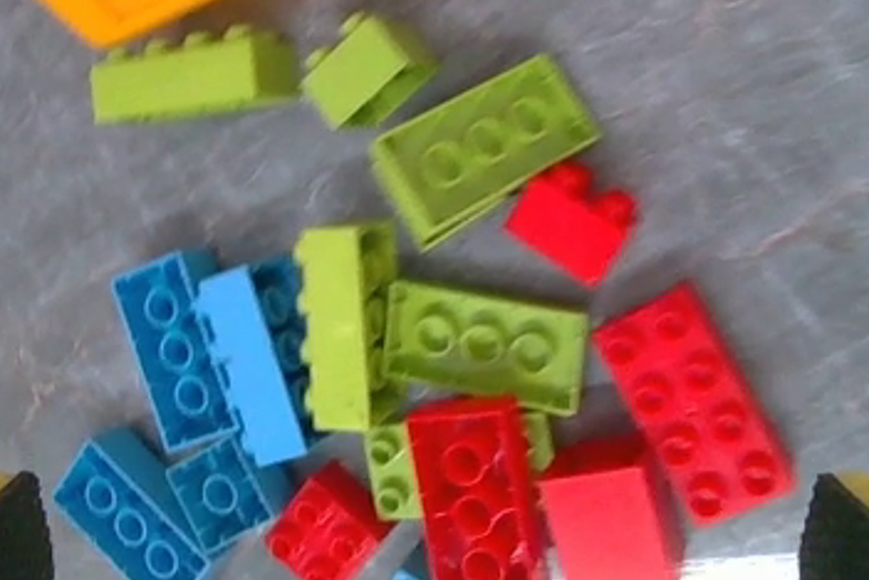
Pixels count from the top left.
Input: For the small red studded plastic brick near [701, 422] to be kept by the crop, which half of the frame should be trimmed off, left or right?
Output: left
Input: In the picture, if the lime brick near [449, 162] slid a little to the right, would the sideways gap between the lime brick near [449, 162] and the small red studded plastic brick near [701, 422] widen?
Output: no
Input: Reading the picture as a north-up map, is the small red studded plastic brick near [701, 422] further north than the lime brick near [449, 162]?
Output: no
